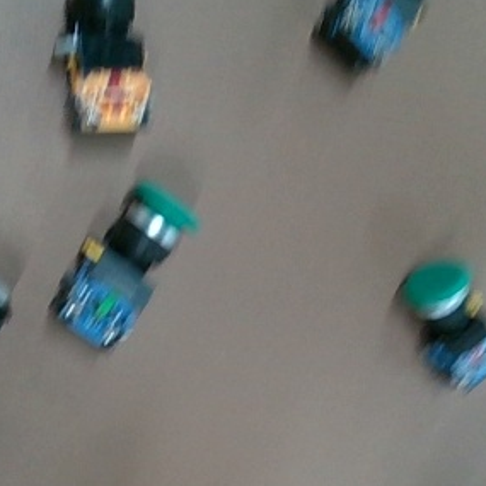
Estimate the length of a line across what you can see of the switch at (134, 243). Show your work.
Real size ≈ 8.0 cm
Edge pixels: (77, 334), (168, 191)
Apparent size = sqrt((168 - 77)^2 + (334 - 191)^2) = 169 px
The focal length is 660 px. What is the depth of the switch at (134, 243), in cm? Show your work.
Distance = focal length * real size / apparent size = 660 * 8.0 / 169 = 31.2 cm
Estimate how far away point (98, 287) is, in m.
0.310
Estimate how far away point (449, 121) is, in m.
0.390
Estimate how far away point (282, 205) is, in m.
0.365
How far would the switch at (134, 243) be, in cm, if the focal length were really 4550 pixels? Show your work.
Distance = focal length * real size / apparent size = 4550 * 8.0 / 169 = 215.4 cm
